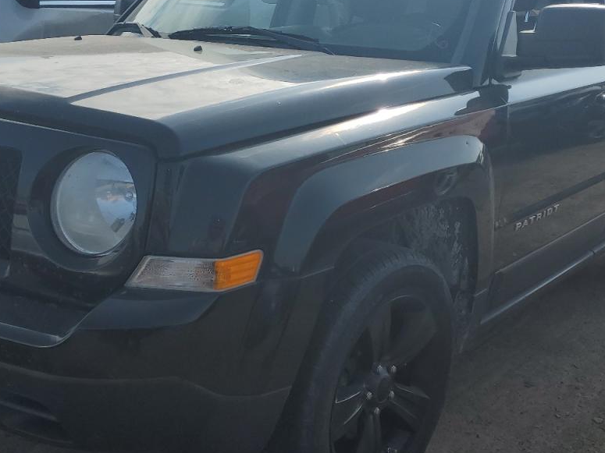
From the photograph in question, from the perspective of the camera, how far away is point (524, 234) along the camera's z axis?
3.26 m

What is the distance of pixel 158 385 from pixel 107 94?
0.76m

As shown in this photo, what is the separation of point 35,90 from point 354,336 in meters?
1.07

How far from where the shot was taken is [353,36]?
309 centimetres

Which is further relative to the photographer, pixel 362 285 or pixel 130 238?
pixel 362 285

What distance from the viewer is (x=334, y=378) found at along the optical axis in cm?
227

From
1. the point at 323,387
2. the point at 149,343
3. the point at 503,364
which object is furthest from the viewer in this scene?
the point at 503,364

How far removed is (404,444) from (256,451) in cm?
74

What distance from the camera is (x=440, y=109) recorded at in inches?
104

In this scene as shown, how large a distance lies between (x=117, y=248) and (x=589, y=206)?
2503 millimetres

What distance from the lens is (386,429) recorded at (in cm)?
273

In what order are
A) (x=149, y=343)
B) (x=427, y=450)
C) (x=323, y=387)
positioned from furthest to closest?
(x=427, y=450), (x=323, y=387), (x=149, y=343)

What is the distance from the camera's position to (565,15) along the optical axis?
9.29ft

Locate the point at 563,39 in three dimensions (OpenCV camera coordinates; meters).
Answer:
(0.87, -0.62, 2.85)

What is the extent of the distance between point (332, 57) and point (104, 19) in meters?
3.40

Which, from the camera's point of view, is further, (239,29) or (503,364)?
(503,364)

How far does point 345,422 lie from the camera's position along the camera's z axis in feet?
7.99

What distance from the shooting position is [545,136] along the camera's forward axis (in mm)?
3182

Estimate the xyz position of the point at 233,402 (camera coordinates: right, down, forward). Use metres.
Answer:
(-0.16, 0.42, 2.02)

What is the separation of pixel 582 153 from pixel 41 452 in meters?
2.38

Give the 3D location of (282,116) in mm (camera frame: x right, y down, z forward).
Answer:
(-50, -283, 2168)

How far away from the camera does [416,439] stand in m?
2.77
